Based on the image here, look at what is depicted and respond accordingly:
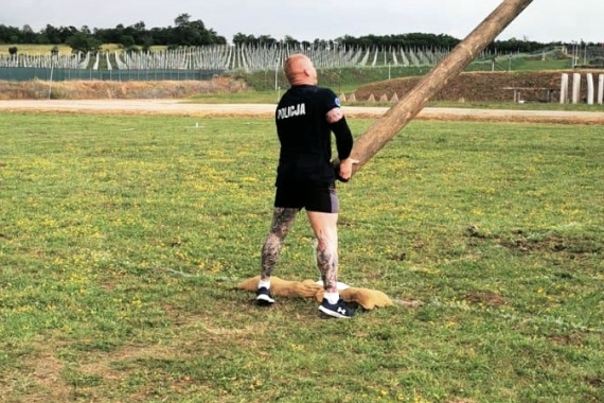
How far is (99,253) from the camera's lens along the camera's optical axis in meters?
11.0

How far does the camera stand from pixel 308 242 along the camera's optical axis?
39.4 ft

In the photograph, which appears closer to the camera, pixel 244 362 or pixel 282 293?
pixel 244 362

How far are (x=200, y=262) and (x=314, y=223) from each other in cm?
260

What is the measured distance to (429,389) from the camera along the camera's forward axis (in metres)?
6.47

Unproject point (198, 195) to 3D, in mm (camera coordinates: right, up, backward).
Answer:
(-1798, 103, -15960)

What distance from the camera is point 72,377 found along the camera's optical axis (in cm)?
671

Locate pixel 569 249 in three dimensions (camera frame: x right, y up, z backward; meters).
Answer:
(3.31, -0.60, -11.67)

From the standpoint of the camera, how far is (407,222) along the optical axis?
13.5 m

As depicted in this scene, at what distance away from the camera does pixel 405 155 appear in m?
22.7

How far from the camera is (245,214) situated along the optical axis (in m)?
14.0

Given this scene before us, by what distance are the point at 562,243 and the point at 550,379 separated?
5508mm

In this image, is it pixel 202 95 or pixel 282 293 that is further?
pixel 202 95

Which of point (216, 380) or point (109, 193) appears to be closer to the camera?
point (216, 380)

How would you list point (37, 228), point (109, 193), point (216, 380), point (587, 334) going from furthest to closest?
point (109, 193) > point (37, 228) > point (587, 334) > point (216, 380)

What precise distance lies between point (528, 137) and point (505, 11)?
744 inches

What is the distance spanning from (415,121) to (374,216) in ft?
71.0

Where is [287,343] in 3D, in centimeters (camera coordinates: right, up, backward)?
(-12, -117, -759)

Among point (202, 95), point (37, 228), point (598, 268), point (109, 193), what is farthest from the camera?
point (202, 95)

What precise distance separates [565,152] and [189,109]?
971 inches

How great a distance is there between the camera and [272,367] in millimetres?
6919

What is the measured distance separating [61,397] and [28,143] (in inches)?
796

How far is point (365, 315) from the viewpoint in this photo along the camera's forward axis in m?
8.43
